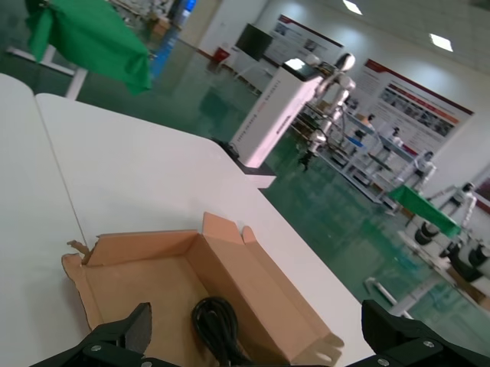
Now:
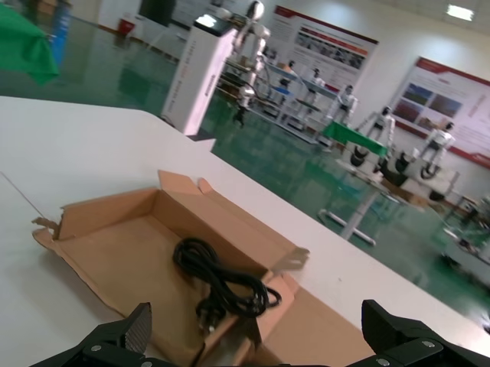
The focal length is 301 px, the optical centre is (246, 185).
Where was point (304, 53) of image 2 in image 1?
[387, 109]
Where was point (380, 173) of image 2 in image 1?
[447, 259]
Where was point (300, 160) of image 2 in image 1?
[358, 216]
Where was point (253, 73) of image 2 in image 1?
[329, 121]
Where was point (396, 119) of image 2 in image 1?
[479, 199]
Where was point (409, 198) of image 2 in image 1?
[480, 299]
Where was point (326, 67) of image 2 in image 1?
[408, 128]
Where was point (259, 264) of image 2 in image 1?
[281, 350]
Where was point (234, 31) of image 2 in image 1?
[319, 78]
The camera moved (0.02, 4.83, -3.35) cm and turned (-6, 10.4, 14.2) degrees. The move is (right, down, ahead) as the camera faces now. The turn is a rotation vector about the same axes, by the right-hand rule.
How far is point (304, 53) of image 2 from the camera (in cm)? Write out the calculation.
Same point in image 1: (387, 109)
Lens distortion: small
Without the rotation = (387, 109) rotated by (6, -10.4, -14.2) degrees = (304, 55)
Disparity in y = 55 - 53 = 2 px, too small to triangulate
Estimated depth ≈ 462.2 cm
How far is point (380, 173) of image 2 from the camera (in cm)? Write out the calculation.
Same point in image 1: (447, 259)
Lens distortion: small
Without the rotation = (447, 259) rotated by (6, -10.4, -14.2) degrees = (381, 182)
Disparity in y = 182 - 173 = 9 px, too small to triangulate
Estimated depth ≈ 158.1 cm
